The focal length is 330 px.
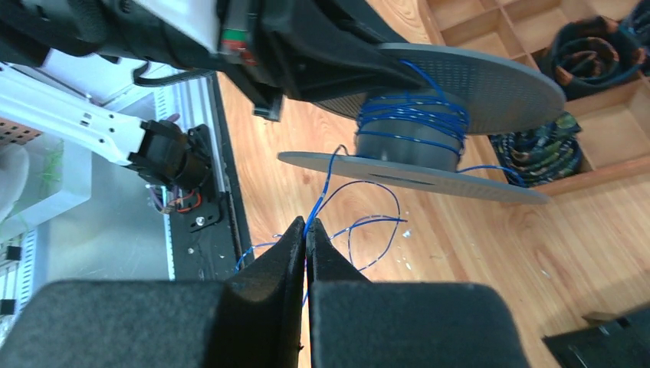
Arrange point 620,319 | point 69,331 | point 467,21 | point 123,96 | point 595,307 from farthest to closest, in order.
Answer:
point 123,96 > point 467,21 > point 595,307 > point 620,319 > point 69,331

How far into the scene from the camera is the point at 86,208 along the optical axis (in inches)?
26.46

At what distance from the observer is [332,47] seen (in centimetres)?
15.1

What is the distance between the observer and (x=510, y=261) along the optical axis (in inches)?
15.21

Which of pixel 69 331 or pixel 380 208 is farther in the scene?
pixel 380 208

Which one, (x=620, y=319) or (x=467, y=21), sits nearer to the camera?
(x=620, y=319)

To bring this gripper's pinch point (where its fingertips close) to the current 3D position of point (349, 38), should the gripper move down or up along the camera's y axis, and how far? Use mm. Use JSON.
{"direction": "up", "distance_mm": 90}

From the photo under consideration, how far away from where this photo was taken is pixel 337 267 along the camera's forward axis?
3.47 inches

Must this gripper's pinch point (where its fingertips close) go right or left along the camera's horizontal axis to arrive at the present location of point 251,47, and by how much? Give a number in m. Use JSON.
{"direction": "left", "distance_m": 0.021}

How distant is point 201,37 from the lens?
12.1 centimetres

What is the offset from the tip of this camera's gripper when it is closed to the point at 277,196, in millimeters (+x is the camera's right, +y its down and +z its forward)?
(-65, 4, 377)

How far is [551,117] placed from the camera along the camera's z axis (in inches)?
9.03

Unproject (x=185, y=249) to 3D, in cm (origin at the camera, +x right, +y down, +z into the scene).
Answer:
(-22.9, 11.3, 55.0)

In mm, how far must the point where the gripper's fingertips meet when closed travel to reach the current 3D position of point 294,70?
79

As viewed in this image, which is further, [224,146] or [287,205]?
[224,146]

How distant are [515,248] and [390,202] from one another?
16.1cm

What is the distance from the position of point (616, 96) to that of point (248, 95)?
0.427 m

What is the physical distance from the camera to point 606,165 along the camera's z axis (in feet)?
1.246

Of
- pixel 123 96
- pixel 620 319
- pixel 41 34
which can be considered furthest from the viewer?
pixel 123 96

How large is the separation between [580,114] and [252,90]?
0.421 meters

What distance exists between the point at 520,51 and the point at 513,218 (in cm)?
21.5

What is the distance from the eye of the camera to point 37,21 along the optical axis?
0.527 feet

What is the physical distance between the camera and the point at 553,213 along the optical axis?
0.386 m

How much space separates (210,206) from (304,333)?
0.538 m

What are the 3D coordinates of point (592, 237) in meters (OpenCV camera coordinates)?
(0.304, 0.062, 0.366)

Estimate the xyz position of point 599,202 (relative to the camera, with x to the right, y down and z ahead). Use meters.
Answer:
(0.318, 0.023, 0.374)

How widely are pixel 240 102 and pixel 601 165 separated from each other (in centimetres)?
55.1
